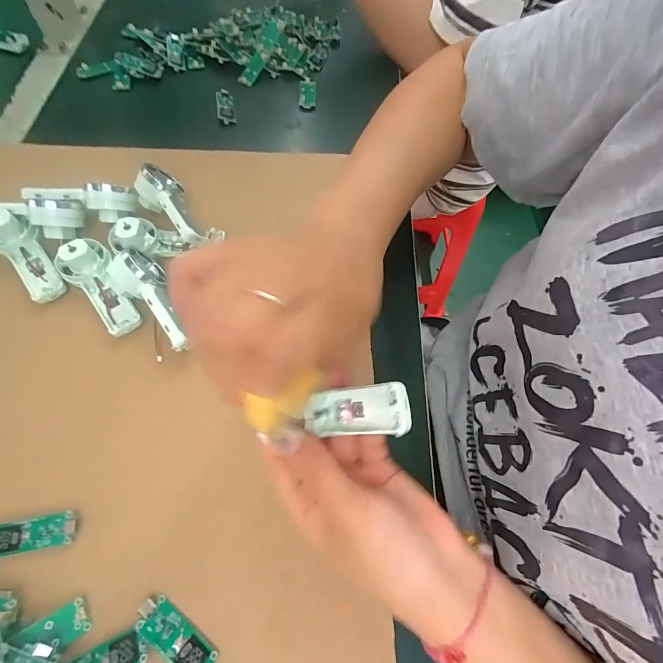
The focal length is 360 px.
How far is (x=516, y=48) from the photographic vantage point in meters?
0.23

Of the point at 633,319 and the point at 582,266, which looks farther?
the point at 582,266

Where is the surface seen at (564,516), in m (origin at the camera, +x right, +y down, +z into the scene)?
(0.116, 0.093, 0.180)

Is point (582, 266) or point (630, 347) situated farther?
point (582, 266)

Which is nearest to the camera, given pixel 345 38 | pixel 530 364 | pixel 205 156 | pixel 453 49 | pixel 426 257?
pixel 530 364

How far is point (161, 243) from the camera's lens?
314mm

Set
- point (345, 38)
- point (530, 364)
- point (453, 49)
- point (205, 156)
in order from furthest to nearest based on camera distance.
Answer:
point (345, 38) → point (205, 156) → point (453, 49) → point (530, 364)

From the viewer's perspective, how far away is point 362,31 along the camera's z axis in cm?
45.5

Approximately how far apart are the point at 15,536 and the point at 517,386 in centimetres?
32.1

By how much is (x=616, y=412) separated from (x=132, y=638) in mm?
283

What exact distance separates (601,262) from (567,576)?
0.15 meters

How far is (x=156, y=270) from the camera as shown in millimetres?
300

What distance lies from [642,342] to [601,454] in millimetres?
55

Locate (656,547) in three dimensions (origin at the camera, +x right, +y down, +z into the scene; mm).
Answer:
(130, 86, 144)

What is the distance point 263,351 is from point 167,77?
463 mm

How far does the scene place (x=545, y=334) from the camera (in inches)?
7.81

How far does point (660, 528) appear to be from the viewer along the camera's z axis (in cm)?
14.4

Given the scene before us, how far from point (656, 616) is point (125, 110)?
57.3 centimetres

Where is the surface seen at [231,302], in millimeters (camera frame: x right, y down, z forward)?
(-36, -11, 132)

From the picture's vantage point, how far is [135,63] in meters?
0.41

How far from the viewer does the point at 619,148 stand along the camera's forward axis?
189mm

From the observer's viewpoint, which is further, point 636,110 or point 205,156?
point 205,156

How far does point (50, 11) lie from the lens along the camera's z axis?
421 mm
